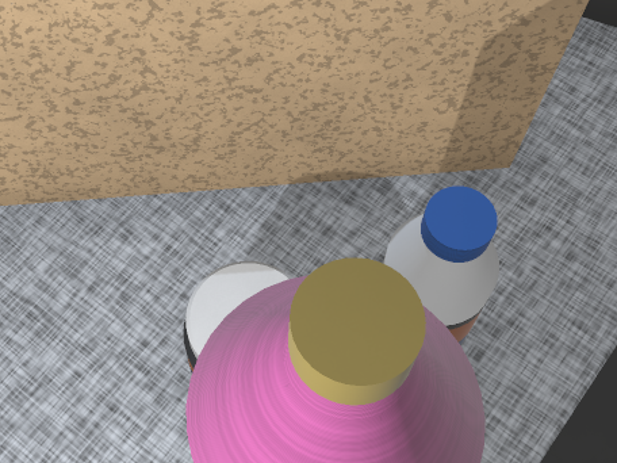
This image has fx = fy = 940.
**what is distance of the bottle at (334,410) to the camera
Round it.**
9 in

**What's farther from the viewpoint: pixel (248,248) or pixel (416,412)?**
Pixel (248,248)

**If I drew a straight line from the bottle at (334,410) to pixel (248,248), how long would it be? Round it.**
13 in

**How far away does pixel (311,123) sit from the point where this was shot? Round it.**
20 in

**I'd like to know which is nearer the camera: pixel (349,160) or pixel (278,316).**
Pixel (278,316)

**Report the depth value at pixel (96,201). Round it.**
22 in

